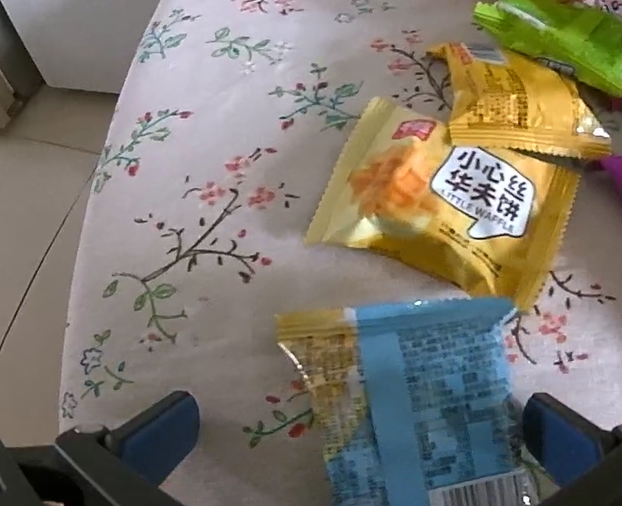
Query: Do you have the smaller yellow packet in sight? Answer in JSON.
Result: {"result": true}
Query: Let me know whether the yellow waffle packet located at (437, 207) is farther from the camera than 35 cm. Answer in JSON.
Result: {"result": false}
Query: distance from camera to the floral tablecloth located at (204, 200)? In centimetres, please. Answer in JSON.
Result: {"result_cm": 19.1}
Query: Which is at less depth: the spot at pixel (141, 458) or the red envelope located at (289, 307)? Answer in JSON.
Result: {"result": null}
